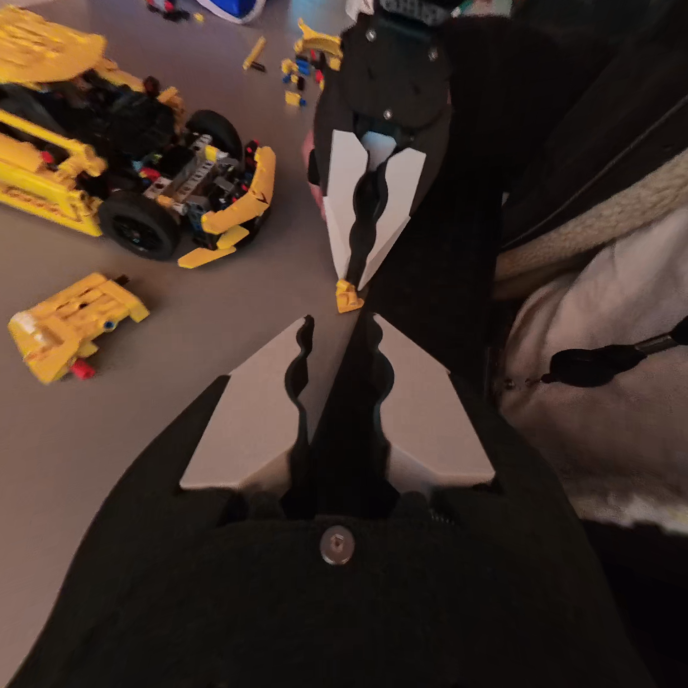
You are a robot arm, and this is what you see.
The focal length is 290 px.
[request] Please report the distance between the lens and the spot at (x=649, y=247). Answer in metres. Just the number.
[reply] 0.195
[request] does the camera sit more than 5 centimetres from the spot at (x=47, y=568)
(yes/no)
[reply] Yes
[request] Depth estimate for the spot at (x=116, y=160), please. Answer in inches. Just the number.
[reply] 7.5
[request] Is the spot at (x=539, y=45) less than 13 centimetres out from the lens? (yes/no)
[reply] No
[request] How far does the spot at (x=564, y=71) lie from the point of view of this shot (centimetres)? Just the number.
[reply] 23.3
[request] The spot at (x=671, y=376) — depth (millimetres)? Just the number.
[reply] 156
